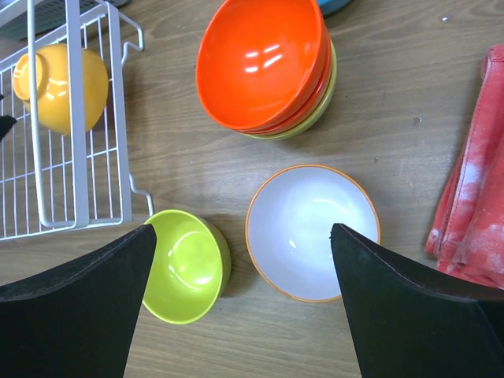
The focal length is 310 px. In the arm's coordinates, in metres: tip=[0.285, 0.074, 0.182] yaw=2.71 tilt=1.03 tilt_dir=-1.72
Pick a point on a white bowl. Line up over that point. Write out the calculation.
White bowl: pixel (296, 206)
Where the gripper would land: (319, 225)
Gap right in the image ≈ -0.019 m
Gap up in the image ≈ 0.018 m
Image right, in the arm's axes = (cos(yaw), sin(yaw)) = (cos(2.71), sin(2.71)) = (-0.908, 0.418)
Image up, in the arm's axes = (-sin(yaw), cos(yaw)) = (-0.418, -0.908)
Move = gap right * image right + gap up * image up = -0.019 * (-0.908, 0.418) + 0.018 * (-0.418, -0.908) = (0.010, -0.024) m
Target = tip + move = (0.285, 0.074) + (0.010, -0.024) = (0.295, 0.050) m
Distance to move = sqrt(0.010^2 + (-0.024)^2) = 0.026 m
Lined up to begin with (within 0.02 m)? 0.026 >= 0.02, so no
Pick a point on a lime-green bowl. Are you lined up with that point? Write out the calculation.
Lime-green bowl: pixel (191, 264)
Where the gripper would land: (319, 225)
Gap right in the image ≈ -0.147 m
Gap up in the image ≈ -0.044 m
Image right, in the arm's axes = (cos(yaw), sin(yaw)) = (cos(2.71), sin(2.71)) = (-0.908, 0.418)
Image up, in the arm's axes = (-sin(yaw), cos(yaw)) = (-0.418, -0.908)
Move = gap right * image right + gap up * image up = -0.147 * (-0.908, 0.418) + (-0.044) * (-0.418, -0.908) = (0.152, -0.021) m
Target = tip + move = (0.285, 0.074) + (0.152, -0.021) = (0.437, 0.053) m
Distance to move = sqrt(0.152^2 + (-0.021)^2) = 0.153 m
Lined up (within 0.02 m)? 0.153 >= 0.02, so no
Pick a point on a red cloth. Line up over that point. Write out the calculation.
Red cloth: pixel (466, 238)
Where the gripper would land: (319, 225)
Gap right in the image ≈ 0.109 m
Gap up in the image ≈ -0.008 m
Image right, in the arm's axes = (cos(yaw), sin(yaw)) = (cos(2.71), sin(2.71)) = (-0.908, 0.418)
Image up, in the arm's axes = (-sin(yaw), cos(yaw)) = (-0.418, -0.908)
Move = gap right * image right + gap up * image up = 0.109 * (-0.908, 0.418) + (-0.008) * (-0.418, -0.908) = (-0.096, 0.053) m
Target = tip + move = (0.285, 0.074) + (-0.096, 0.053) = (0.189, 0.127) m
Distance to move = sqrt((-0.096)^2 + 0.053^2) = 0.110 m
Lined up to begin with (within 0.02 m)? 0.110 >= 0.02, so no
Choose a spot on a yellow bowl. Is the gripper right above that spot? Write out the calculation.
Yellow bowl: pixel (53, 90)
Where the gripper would land: (319, 225)
Gap right in the image ≈ -0.263 m
Gap up in the image ≈ 0.148 m
Image right, in the arm's axes = (cos(yaw), sin(yaw)) = (cos(2.71), sin(2.71)) = (-0.908, 0.418)
Image up, in the arm's axes = (-sin(yaw), cos(yaw)) = (-0.418, -0.908)
Move = gap right * image right + gap up * image up = -0.263 * (-0.908, 0.418) + 0.148 * (-0.418, -0.908) = (0.177, -0.244) m
Target = tip + move = (0.285, 0.074) + (0.177, -0.244) = (0.462, -0.170) m
Distance to move = sqrt(0.177^2 + (-0.244)^2) = 0.301 m
Lined up (within 0.02 m)? 0.301 >= 0.02, so no
